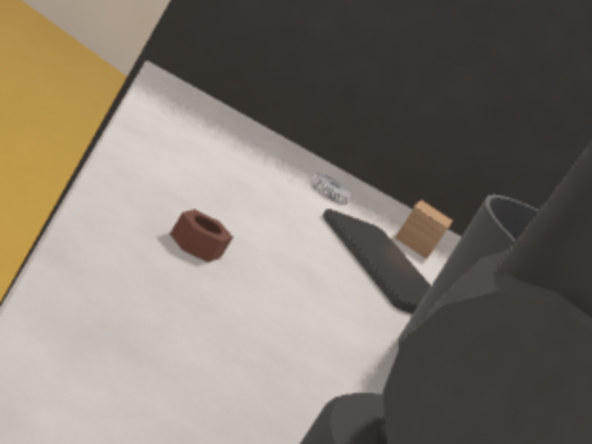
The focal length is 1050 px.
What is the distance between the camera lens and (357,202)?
98.4cm

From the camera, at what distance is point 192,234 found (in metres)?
0.660

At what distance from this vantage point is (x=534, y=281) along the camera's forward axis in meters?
0.439

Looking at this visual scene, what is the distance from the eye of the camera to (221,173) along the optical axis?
33.00 inches

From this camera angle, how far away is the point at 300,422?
552 mm

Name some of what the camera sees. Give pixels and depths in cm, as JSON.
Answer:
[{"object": "block", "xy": [424, 230], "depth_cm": 93.6}, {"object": "phone", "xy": [380, 260], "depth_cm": 83.5}, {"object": "nut", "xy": [202, 236], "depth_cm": 66.1}]

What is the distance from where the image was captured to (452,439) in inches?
17.12

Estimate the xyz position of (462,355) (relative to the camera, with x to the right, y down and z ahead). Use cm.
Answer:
(6.8, 5.5, 42.9)

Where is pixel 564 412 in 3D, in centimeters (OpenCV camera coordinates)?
(10.8, 7.7, 41.8)

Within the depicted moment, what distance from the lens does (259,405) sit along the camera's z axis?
0.544m

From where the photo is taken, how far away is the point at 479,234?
67.4 centimetres
